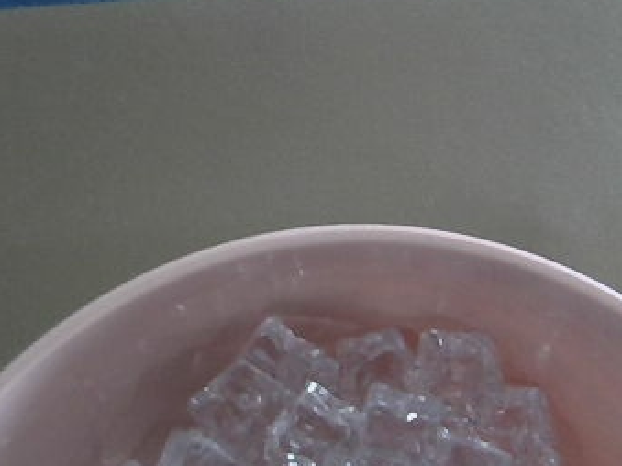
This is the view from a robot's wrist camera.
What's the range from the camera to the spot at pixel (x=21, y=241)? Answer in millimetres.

266 mm

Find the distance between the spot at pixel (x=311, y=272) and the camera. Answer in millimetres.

188 mm

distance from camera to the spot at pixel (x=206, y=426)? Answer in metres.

0.224 m

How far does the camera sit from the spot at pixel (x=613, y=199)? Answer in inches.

10.9 in

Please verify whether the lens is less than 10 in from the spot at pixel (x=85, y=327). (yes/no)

Yes

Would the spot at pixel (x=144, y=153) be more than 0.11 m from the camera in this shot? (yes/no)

Yes

